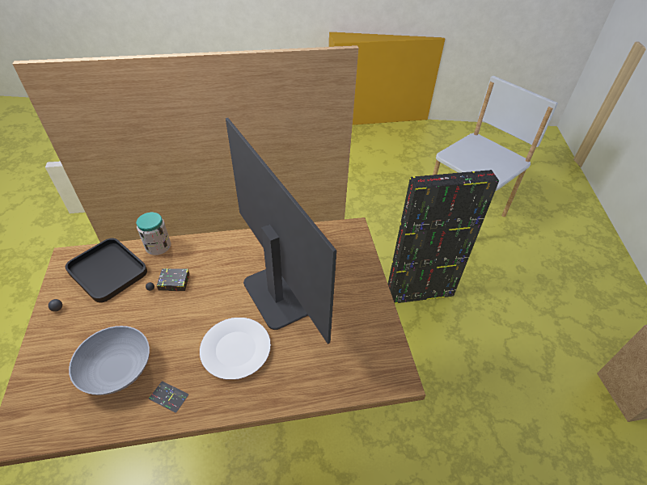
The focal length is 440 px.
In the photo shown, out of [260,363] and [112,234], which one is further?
[112,234]

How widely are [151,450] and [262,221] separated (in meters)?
1.329

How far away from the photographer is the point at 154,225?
1.379 metres

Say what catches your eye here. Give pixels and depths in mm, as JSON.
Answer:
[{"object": "card", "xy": [168, 397], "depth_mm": 1128}, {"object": "box", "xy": [173, 280], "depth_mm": 1358}, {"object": "tray", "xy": [106, 269], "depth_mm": 1409}, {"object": "plate", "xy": [234, 347], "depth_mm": 1226}]

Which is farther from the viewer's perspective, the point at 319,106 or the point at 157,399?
the point at 319,106

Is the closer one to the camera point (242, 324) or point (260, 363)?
point (260, 363)

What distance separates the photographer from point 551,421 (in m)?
2.065

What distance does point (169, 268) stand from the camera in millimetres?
1388

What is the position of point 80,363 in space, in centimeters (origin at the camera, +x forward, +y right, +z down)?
(115.5, -63.5, 31.6)

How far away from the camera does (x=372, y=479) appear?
187.4 cm

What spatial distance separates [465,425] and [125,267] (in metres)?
1.624

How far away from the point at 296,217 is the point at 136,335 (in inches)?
23.36

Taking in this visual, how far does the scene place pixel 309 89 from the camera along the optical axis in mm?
1574

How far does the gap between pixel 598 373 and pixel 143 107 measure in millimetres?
2404

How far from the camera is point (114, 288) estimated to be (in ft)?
4.460

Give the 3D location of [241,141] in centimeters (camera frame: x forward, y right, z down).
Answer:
(113.8, -21.1, -25.9)

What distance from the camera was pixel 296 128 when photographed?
1678mm

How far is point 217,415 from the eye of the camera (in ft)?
3.610
